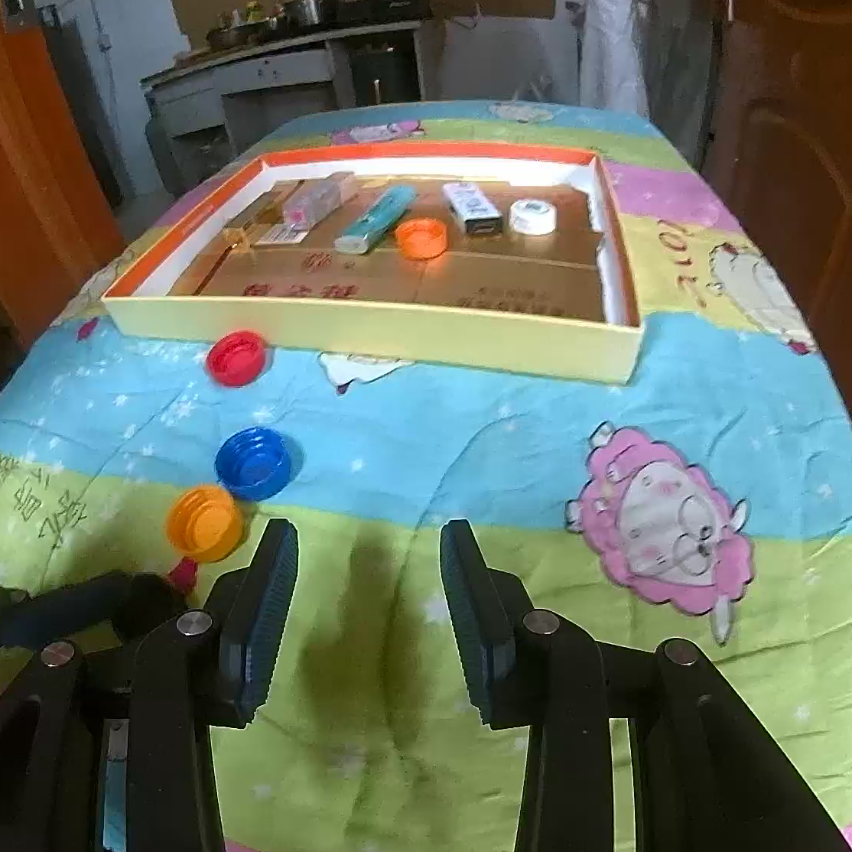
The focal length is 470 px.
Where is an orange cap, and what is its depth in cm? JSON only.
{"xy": [421, 239], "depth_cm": 26.4}
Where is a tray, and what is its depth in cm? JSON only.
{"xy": [382, 334], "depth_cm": 21.2}
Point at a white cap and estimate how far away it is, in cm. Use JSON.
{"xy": [532, 217], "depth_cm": 26.6}
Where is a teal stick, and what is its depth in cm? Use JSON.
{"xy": [378, 227], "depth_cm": 28.3}
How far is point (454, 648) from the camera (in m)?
0.134
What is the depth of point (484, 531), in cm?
15.9
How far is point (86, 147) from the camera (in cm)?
206.6
